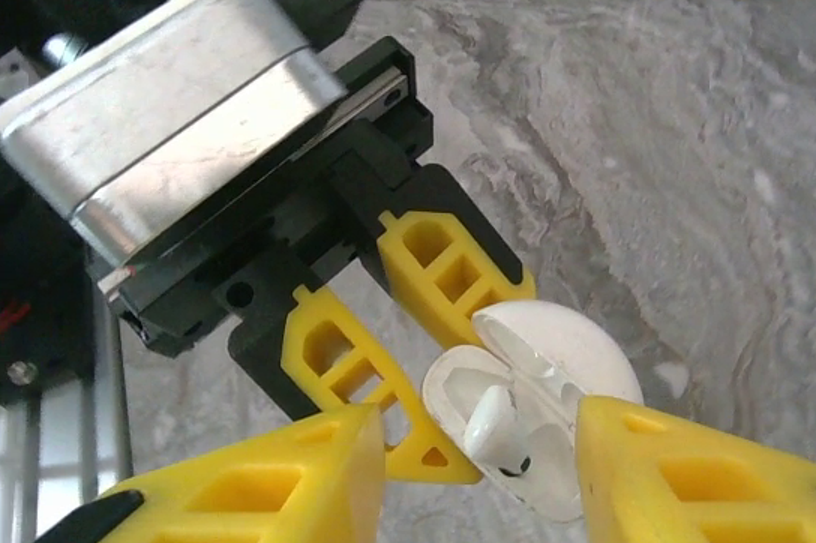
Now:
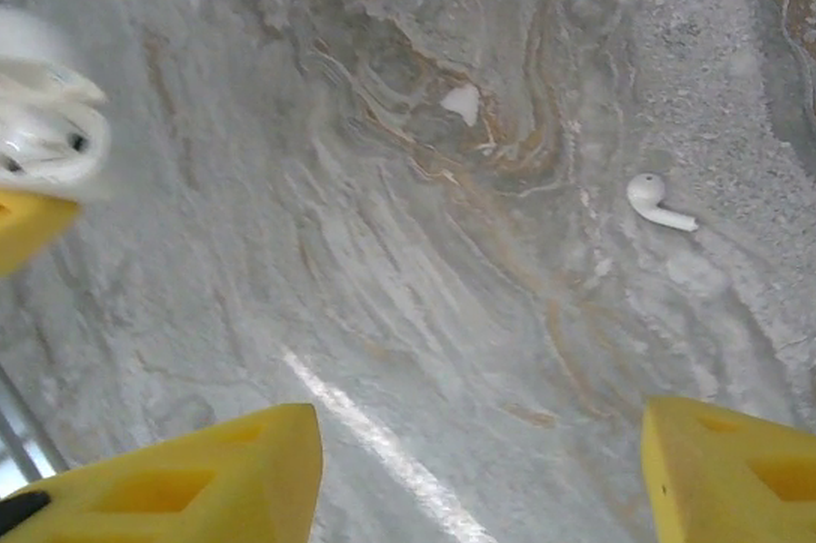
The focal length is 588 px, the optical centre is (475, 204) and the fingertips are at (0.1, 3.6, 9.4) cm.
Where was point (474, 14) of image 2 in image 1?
[699, 314]
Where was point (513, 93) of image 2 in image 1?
[719, 390]
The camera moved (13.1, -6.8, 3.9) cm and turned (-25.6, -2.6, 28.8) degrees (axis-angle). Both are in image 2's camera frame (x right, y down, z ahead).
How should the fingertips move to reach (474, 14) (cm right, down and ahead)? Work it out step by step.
Same point in image 1: (699, 314)
Lens distortion: small
Corrected for the turn = (699, 314) rotated by (25.6, 2.6, -28.8) degrees = (703, -85)
Disparity in x = 703 - 474 = 229 px
Pixels from centre = 703 - 475 = 228 px
Depth = (focal length * move right - pixels from centre * move ahead) / disparity = (588 * 13.1 - 228 * 3.9) / 229 = (7702.8 - 889.2) / 229 = 6813.6 / 229 = 29.8 cm
Right of the camera = (x - centre x) * depth / focal length = (474 - 475) * 29.8 / 588 = -0.1 cm
Down from the camera = (y - centre y) * depth / focal length = (14 - 204) * 29.8 / 588 = -9.6 cm
Offset = (right, down, depth) - fingertips = (-0.1, -9.6, 29.8) - (0.1, 3.6, 9.4) = (-0.2, -13.2, 20.4) cm
Would closing now pinch that exact spot? no
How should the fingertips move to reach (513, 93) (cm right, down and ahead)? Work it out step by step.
Same point in image 1: (719, 390)
Lens distortion: small
Corrected for the turn = (719, 390) rotated by (25.6, 2.6, -28.8) degrees = (747, -19)
Disparity in x = 747 - 513 = 234 px
Pixels from centre = 747 - 475 = 272 px
Depth = (focal length * move right - pixels from centre * move ahead) / disparity = (588 * 13.1 - 272 * 3.9) / 234 = (7702.8 - 1060.8) / 234 = 6642 / 234 = 28.4 cm
Right of the camera = (x - centre x) * depth / focal length = (513 - 475) * 28.4 / 588 = 1.8 cm
Down from the camera = (y - centre y) * depth / focal length = (93 - 204) * 28.4 / 588 = -5.4 cm
Offset = (right, down, depth) - fingertips = (1.8, -5.4, 28.4) - (0.1, 3.6, 9.4) = (1.7, -9.0, 19.0) cm
Would closing now pinch that exact spot? no
